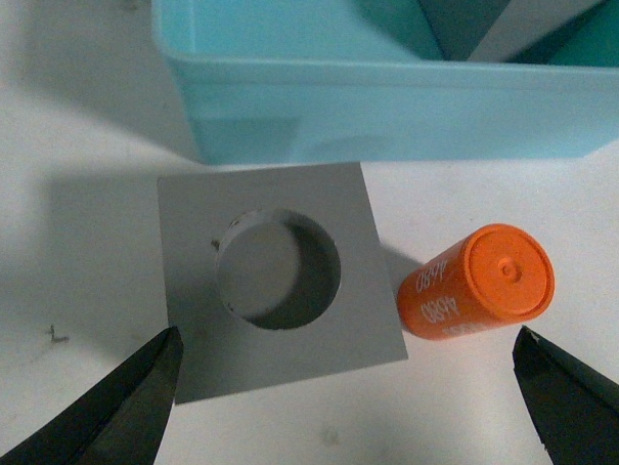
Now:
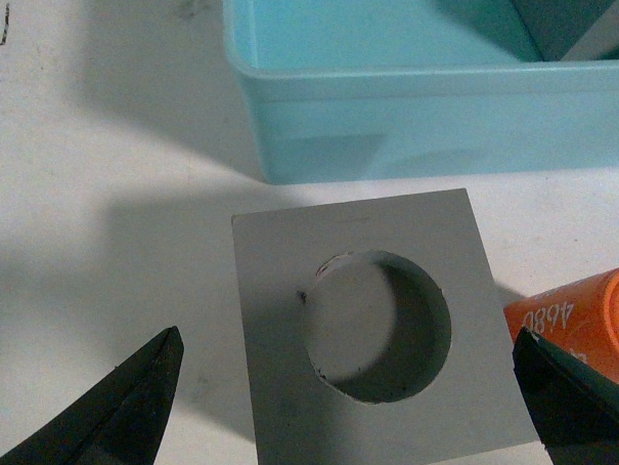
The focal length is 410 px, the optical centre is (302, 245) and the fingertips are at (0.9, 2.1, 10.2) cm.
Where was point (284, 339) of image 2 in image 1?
[198, 278]
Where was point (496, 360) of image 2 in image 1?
[377, 297]
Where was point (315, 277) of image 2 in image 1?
[228, 229]
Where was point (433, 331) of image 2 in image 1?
[329, 278]
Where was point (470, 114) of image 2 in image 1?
[376, 103]
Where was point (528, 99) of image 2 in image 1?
[426, 93]
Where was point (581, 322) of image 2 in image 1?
[451, 272]
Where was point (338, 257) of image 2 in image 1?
[248, 213]
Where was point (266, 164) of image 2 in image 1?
[198, 144]
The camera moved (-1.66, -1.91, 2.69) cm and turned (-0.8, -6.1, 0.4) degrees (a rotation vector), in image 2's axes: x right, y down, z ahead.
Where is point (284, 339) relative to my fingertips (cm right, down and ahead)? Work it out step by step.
Same point in image 1: (198, 278)
Lens distortion: small
Without the rotation = (198, 278) rotated by (0.8, 6.1, -0.4) degrees = (244, 272)
Parallax in y = 272 − 339 = -67 px
Pixels from centre = 272 − 245 = 27 px
Depth = (focal length × move down − pixels from centre × move ahead) ÷ parallax = (410 × (-1.91) − 27 × 2.69) ÷ (-67) = (-783.1 − 72.63) ÷ (-67) = -855.73 ÷ (-67) = 12.8 cm
Right of the camera = (x − centre x) × depth ÷ focal length = (284 − 302) × 12.8 ÷ 410 = -0.6 cm
Down from the camera = (y − centre y) × depth ÷ focal length = (339 − 245) × 12.8 ÷ 410 = 2.9 cm
Offset = (right, down, depth) − fingertips = (-0.6, 2.9, 12.8) − (0.9, 2.1, 10.2) = (-1.5, 0.8, 2.6) cm
Between the fingers? no
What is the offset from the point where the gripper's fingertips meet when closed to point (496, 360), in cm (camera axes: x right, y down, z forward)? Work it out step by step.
Same point in image 1: (377, 297)
Lens distortion: small
Without the rotation = (377, 297) rotated by (0.8, 6.1, -0.4) degrees = (423, 292)
Parallax in x = 423 − 496 = -73 px
Pixels from centre = 423 − 302 = 121 px
Depth = (focal length × move right − pixels from centre × move ahead) ÷ parallax = (410 × (-1.66) − 121 × 2.69) ÷ (-73) = (-680.6 − 325.49) ÷ (-73) = -1006.09 ÷ (-73) = 13.8 cm
Right of the camera = (x − centre x) × depth ÷ focal length = (496 − 302) × 13.8 ÷ 410 = 6.5 cm
Down from the camera = (y − centre y) × depth ÷ focal length = (360 − 245) × 13.8 ÷ 410 = 3.9 cm
Offset = (right, down, depth) − fingertips = (6.5, 3.9, 13.8) − (0.9, 2.1, 10.2) = (5.6, 1.8, 3.6) cm
Between the fingers? no
